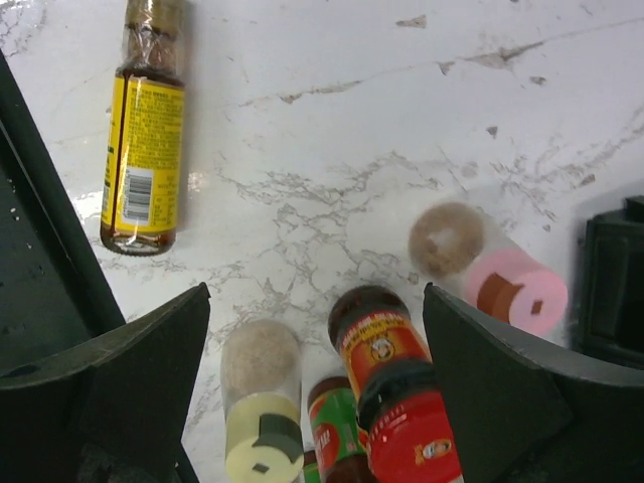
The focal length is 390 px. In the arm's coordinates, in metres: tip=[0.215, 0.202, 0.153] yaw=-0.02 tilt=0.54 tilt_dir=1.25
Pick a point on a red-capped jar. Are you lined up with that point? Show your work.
Red-capped jar: at (380, 347)
Spot straight below the gripper: (281, 203)
Gap right in the picture ≈ 0.052 m
Gap up in the picture ≈ -0.074 m
Picture right, in the arm's axes = (cos(yaw), sin(yaw)) = (cos(-0.02), sin(-0.02)) = (1.000, -0.020)
Picture up, in the arm's axes = (-sin(yaw), cos(yaw)) = (0.020, 1.000)
Move = gap right * picture right + gap up * picture up = 0.052 * (1.000, -0.020) + (-0.074) * (0.020, 1.000) = (0.051, -0.075) m
Target = tip + move = (0.215, 0.202) + (0.051, -0.075) = (0.266, 0.127) m
Length of the move = sqrt(0.051^2 + (-0.075)^2) = 0.091 m
Lined up (within 0.02 m)? 0.091 >= 0.02, so no
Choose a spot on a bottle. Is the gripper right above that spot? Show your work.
Bottle: at (144, 145)
Spot straight below the gripper: (281, 203)
Gap right in the picture ≈ -0.077 m
Gap up in the picture ≈ 0.048 m
Picture right, in the arm's axes = (cos(yaw), sin(yaw)) = (cos(-0.02), sin(-0.02)) = (1.000, -0.020)
Picture up, in the arm's axes = (-sin(yaw), cos(yaw)) = (0.020, 1.000)
Move = gap right * picture right + gap up * picture up = -0.077 * (1.000, -0.020) + 0.048 * (0.020, 1.000) = (-0.076, 0.050) m
Target = tip + move = (0.215, 0.202) + (-0.076, 0.050) = (0.139, 0.252) m
Length of the move = sqrt((-0.076)^2 + 0.050^2) = 0.091 m
Lined up (within 0.02 m)? 0.091 >= 0.02, so no
